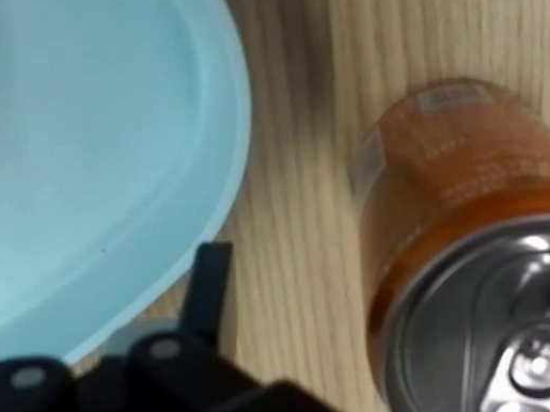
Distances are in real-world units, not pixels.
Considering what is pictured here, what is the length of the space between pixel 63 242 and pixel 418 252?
138mm

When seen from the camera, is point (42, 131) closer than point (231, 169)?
No

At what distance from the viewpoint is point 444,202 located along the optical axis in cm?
13.9

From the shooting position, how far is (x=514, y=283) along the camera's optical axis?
5.19 inches

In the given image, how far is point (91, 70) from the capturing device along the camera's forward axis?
8.68 inches

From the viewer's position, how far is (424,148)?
0.17 m

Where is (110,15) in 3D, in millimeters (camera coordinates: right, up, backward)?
(-45, 53, -215)

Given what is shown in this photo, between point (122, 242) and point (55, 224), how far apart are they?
2.1 centimetres

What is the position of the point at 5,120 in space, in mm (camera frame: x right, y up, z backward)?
(-78, 25, -227)

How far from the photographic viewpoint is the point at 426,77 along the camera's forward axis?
21.6 cm

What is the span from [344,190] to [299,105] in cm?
2.9

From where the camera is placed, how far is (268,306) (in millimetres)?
244

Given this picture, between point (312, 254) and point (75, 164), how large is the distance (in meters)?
0.07

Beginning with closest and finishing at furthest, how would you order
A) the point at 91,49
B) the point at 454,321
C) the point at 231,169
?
the point at 454,321, the point at 231,169, the point at 91,49

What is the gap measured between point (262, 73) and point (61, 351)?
97mm

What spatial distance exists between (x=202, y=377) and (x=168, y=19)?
0.13m

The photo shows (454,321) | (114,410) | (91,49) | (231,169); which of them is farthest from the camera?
(91,49)

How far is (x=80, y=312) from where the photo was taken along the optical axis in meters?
0.23

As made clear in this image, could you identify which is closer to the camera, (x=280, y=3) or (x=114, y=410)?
(x=114, y=410)

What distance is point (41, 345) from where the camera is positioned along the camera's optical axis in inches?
9.18

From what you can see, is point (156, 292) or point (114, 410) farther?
point (156, 292)

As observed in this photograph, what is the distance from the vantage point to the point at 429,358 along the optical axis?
138 mm

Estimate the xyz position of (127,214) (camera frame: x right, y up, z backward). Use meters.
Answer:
(-0.044, -0.002, -0.235)
